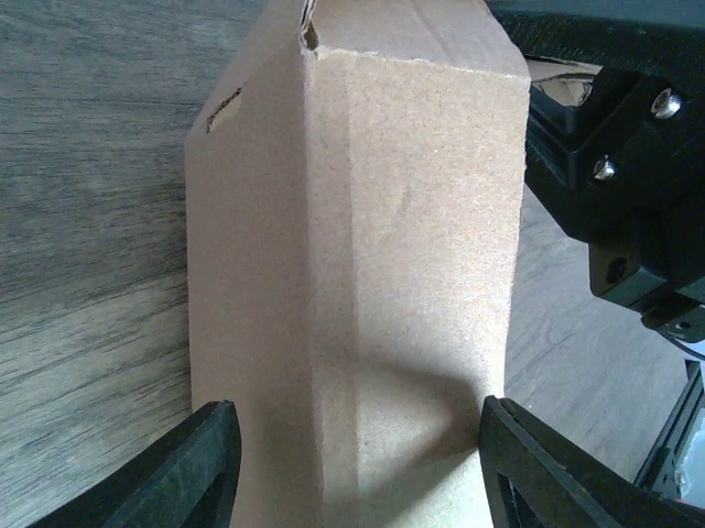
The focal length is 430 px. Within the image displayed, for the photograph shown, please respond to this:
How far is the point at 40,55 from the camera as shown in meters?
0.14

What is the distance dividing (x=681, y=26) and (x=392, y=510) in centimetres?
11.5

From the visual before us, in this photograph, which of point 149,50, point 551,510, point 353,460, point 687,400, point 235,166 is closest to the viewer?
point 551,510

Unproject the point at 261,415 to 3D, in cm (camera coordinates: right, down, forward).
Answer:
(-2.3, 3.5, 10.2)

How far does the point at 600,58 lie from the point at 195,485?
0.12 m

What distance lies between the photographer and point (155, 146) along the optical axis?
0.17 meters

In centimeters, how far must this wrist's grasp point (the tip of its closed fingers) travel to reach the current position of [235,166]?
6.7

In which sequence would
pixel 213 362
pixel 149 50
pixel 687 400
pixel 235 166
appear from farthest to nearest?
pixel 687 400 → pixel 149 50 → pixel 213 362 → pixel 235 166

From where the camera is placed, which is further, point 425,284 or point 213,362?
point 213,362

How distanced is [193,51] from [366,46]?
0.13m

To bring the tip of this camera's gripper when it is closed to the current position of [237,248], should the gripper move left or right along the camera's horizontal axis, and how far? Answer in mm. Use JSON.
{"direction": "left", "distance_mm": 30}

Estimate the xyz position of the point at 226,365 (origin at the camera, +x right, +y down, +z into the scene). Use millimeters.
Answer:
(-37, 28, 123)

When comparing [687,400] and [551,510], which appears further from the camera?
[687,400]

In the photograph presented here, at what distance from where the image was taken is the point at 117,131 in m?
0.16

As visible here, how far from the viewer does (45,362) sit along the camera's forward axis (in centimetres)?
13.7

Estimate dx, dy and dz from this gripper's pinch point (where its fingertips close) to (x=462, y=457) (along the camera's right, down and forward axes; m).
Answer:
(0.023, 0.008, 0.001)

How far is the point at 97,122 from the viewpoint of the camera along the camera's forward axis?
15.2 centimetres

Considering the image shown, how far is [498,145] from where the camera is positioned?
0.09 m

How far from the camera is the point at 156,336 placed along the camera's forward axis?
0.525 feet

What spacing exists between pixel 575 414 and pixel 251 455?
1.167ft

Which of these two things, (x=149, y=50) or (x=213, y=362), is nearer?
(x=213, y=362)

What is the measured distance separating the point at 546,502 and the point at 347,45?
0.08 metres

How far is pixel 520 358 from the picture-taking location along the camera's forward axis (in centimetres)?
32.4

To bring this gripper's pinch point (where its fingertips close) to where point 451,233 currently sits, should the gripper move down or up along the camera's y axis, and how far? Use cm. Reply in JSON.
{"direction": "up", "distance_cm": 4.2}

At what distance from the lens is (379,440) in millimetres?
86

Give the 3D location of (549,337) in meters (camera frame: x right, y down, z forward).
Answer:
(0.159, 0.057, 0.355)

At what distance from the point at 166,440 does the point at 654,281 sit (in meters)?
0.12
